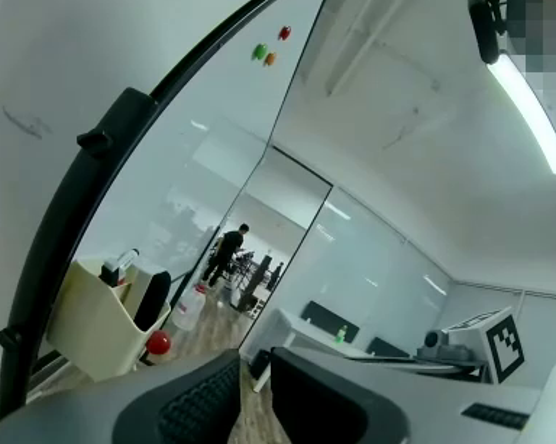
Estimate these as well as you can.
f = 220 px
Question: Can you tell how far the box at pixel <100, 313> is from the camera?
A: 0.16 meters
B: 0.33 meters
Answer: A

Question: Between pixel <400, 310> and pixel <190, 180>, what's closest to the camera?
A: pixel <190, 180>
B: pixel <400, 310>
Answer: A

Question: Find the distance between pixel <223, 78> and the box at pixel <100, 313>.
A: 0.34 meters
B: 0.17 meters
Answer: A

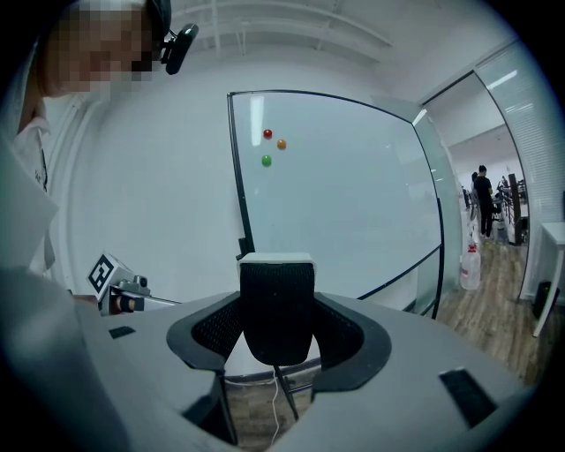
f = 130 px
Question: Can you tell how far pixel <348, 203> is from the camera?
A: 0.44 meters
B: 0.93 meters
Answer: A

Question: Between pixel <342, 325> and pixel <263, 193>, what's closest to the camera?
A: pixel <263, 193>
B: pixel <342, 325>
Answer: B

Question: Find the distance between pixel <383, 260> and the whiteboard at pixel <353, 194>.
A: 0.53 meters
B: 0.18 meters
C: 0.31 meters
D: 0.10 meters
Answer: C

